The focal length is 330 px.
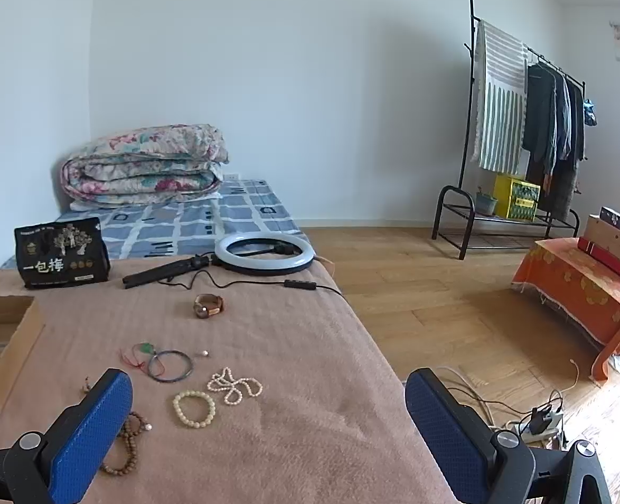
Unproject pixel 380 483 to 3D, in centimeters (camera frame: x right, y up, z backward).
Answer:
(8.9, -25.6, -29.5)

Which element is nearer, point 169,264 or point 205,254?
point 169,264

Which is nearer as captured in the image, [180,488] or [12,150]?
[180,488]

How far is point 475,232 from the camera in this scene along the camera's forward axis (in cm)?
219.1

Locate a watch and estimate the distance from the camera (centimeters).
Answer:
(207, 306), 58.9 centimeters

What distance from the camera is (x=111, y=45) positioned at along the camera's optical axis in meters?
1.270

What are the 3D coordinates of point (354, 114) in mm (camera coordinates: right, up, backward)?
(283, 824, -1825)

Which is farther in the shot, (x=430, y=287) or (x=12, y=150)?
(x=430, y=287)

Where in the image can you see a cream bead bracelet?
(194, 408)

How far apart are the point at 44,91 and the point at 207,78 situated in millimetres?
871

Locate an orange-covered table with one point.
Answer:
(592,289)

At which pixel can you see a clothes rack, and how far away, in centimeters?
(524, 136), 176.3 centimeters

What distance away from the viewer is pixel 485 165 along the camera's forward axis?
171.4 cm

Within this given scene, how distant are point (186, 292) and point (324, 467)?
453 mm

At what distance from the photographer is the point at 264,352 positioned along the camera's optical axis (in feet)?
1.610

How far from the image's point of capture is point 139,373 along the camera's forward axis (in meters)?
0.407

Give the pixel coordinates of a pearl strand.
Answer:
(234, 385)

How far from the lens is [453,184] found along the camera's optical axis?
7.157ft

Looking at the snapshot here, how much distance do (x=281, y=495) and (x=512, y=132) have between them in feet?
7.153

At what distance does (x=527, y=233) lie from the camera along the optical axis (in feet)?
7.721

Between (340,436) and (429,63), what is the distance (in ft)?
7.188

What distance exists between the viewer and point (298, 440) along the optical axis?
13.60 inches
